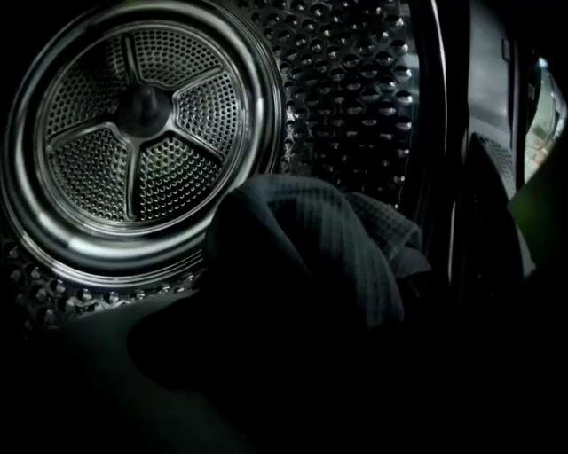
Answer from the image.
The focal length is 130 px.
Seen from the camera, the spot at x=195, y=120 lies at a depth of 19.8 centimetres.
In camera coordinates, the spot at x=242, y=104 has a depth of 25.0 centimetres.
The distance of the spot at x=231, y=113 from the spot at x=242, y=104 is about 4.0 centimetres.
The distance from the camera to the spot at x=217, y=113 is 22.3 centimetres.
